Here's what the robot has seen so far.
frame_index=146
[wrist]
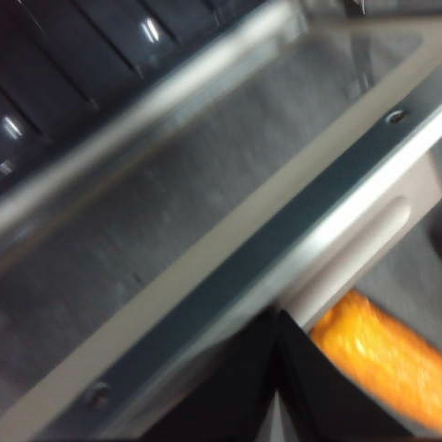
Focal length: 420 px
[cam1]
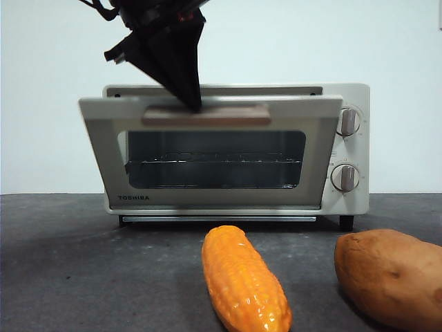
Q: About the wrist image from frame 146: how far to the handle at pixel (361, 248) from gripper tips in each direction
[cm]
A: 2.7 cm right, 1.5 cm up, 2.1 cm forward
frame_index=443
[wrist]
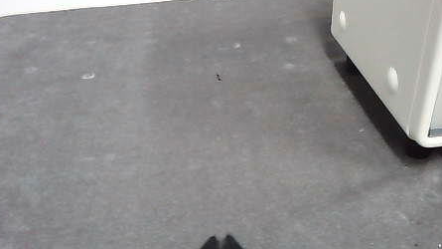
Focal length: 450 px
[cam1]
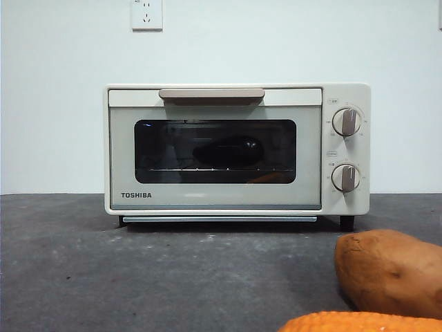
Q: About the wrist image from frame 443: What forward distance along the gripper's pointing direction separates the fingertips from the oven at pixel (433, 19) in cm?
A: 16.9 cm
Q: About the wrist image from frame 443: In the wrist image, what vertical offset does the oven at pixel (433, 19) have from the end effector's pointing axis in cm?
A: 4.3 cm up
